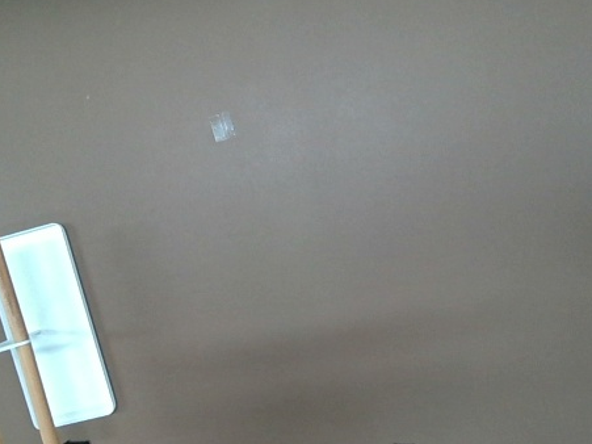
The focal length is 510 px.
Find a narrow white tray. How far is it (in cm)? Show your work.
Pixel: (40, 256)
Opposite edges: (30, 228), (87, 419)
Size in the image = √((87 − 30)² + (419 − 228)²) = 199 px
Real size ≈ 24.2 cm
Distance = focal length × real size ÷ size in the image = 510 × 24.2 ÷ 199 = 62.0 cm
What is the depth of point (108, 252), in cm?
60.5
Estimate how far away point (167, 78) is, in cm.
58.3
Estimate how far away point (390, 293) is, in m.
0.587
